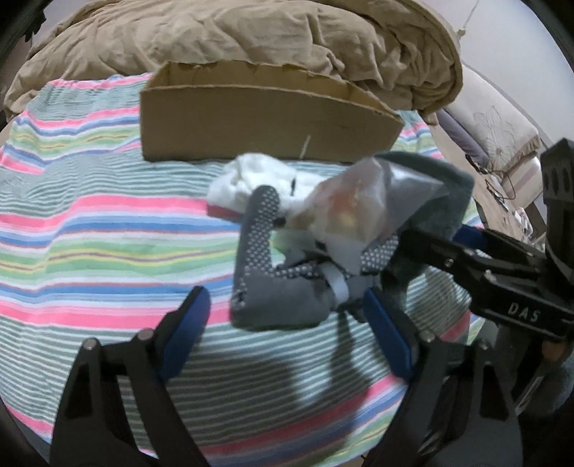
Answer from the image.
> distance from camera to pixel x=364, y=217?
Maybe 95 mm.
> If I drew a straight line from pixel x=397, y=402 to pixel x=375, y=245, how long would it be?
approx 132 mm
> What's the spatial distance between pixel x=364, y=217 and pixel x=417, y=297?
Roughly 130 mm in a straight line.
> Of pixel x=146, y=335 and pixel x=417, y=297, which one is farther from the camera?
Pixel x=417, y=297, it's more distant.
> Where along the depth axis is pixel x=410, y=71, counting from the camera?
Looks like 348 mm.
